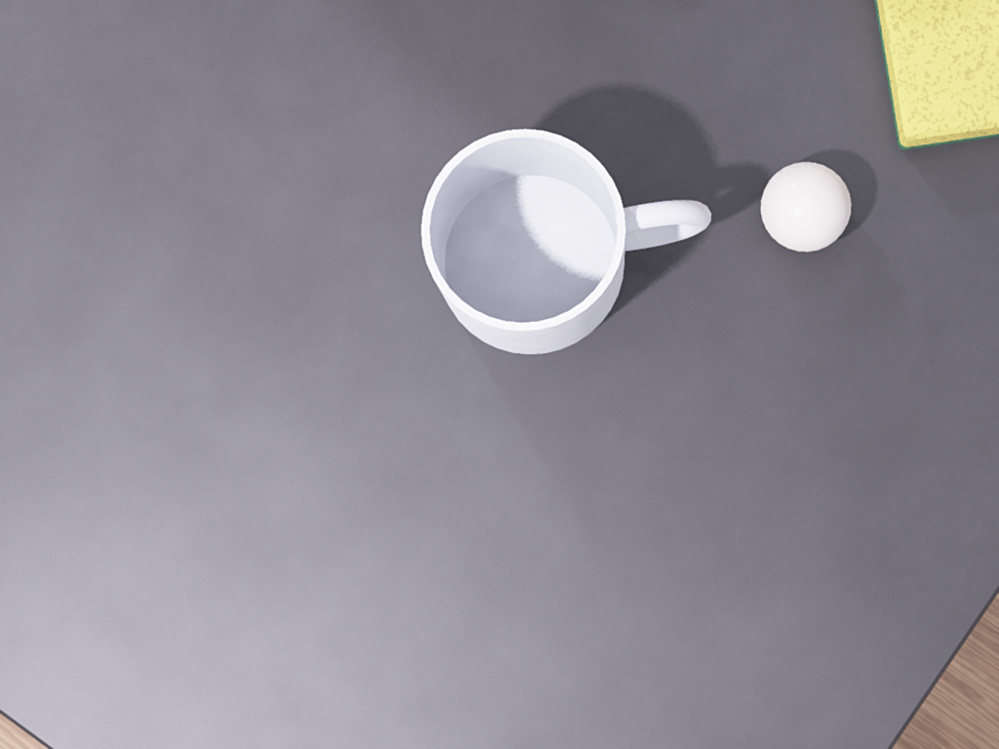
how far the spot at pixel (945, 137) from the ball at (806, 207)
A rough figure will do. Reply in plain English.
Answer:
3 inches or so.
What's the range from the camera to the mug at (538, 239)? A rough figure will do. Reply in plain English.
Answer:
I'd say 37 inches.
The ball at (806, 207) is how far from the camera? A rough figure will do. Reply in plain English.
Answer:
Close to 35 inches.
Please report the distance between the lens and the spot at pixel (518, 352). A rough figure will do. Reply in plain English.
Answer:
That's 36 inches.
How far back from the lens is the spot at pixel (986, 69)? A rough figure will do. Reply in plain English.
Answer:
Estimated at 36 inches.
Compute the depth of the spot at pixel (924, 55) in camera coordinates. A rough figure will do. Reply in plain English.
Answer:
About 36 inches.
